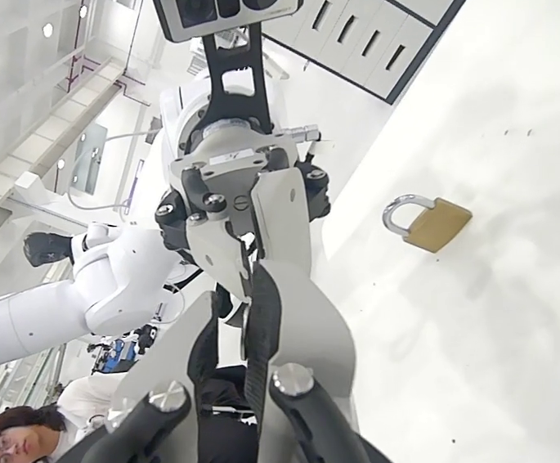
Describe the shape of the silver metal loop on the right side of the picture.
Curved, like a U
the depth at the brass padlock at (432, 226)? Reply in plain English.
The camera depth at the brass padlock at (432, 226) is 13.7 inches.
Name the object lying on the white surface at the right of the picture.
It is a padlock.
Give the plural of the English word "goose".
Geese
The surface at (114, 90) further away than the surface at (444, 74)? Yes or no?
Yes.
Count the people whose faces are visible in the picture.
There is one person whose face is visible.
